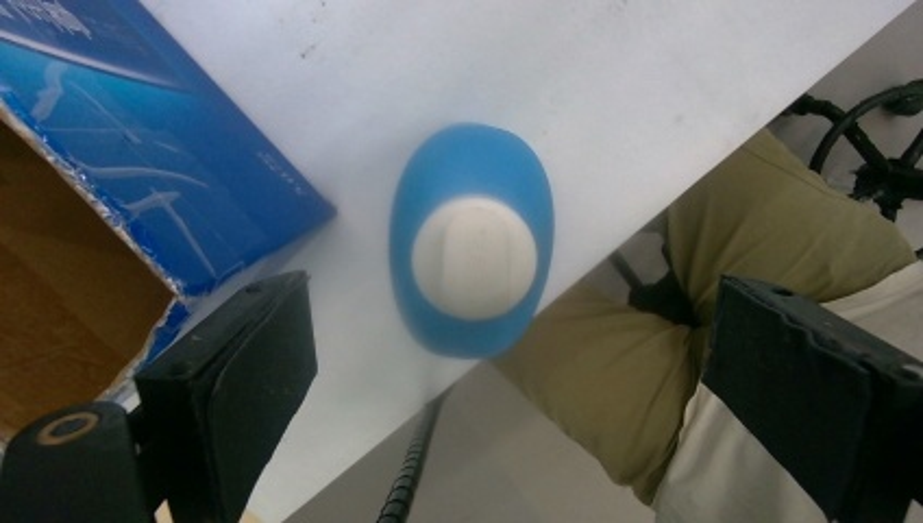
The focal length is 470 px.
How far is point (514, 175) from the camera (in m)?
0.135
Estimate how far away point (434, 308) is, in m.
0.127
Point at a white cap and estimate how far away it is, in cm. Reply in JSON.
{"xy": [475, 253], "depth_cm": 11.5}
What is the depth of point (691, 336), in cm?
52.7
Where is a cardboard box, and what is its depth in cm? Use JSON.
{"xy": [129, 140], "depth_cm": 16.9}
